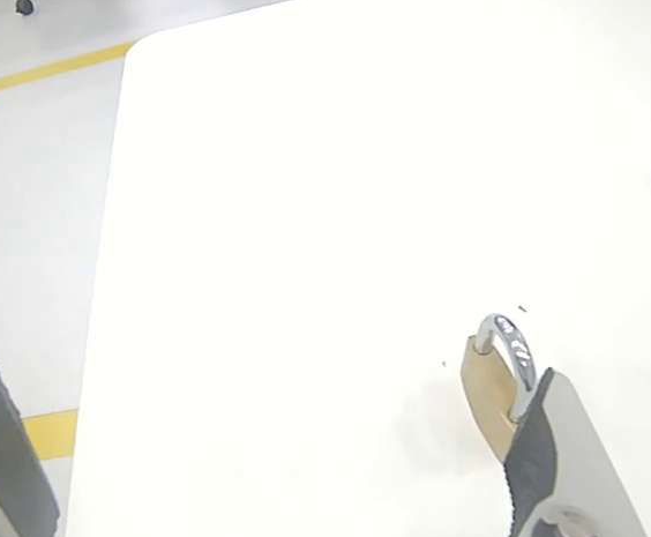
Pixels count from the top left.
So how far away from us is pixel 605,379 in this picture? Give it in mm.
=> Around 241 mm
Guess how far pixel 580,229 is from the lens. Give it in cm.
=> Around 29.5 cm
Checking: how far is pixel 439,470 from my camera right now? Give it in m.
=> Around 0.222 m
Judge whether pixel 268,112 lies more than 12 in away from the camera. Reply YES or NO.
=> YES
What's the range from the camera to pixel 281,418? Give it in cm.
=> Around 24.5 cm
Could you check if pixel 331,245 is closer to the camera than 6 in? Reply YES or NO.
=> NO
